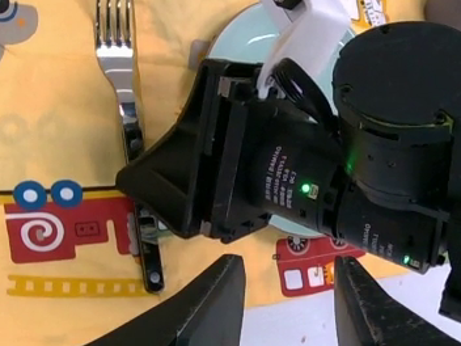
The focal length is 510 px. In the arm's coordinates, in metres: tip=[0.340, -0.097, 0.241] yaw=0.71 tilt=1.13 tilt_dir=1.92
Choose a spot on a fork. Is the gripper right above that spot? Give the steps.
Fork: pixel (114, 19)
Spot straight below the gripper: (85, 268)
Error right in the image ≈ 0.009 m
Error up in the image ≈ 0.169 m
Image right, in the arm's axes = (cos(yaw), sin(yaw)) = (cos(0.71), sin(0.71)) = (0.758, 0.652)
Image up, in the arm's axes = (-sin(yaw), cos(yaw)) = (-0.652, 0.758)
Move = error right · image right + error up · image up = 0.009 · (0.758, 0.652) + 0.169 · (-0.652, 0.758) = (-0.103, 0.134) m
Goal = tip + move = (0.340, -0.097) + (-0.103, 0.134) = (0.237, 0.037) m
Distance to move = √((-0.103)² + 0.134²) = 0.169 m
Lined up (within 0.02 m)? 0.169 ≥ 0.02, so no
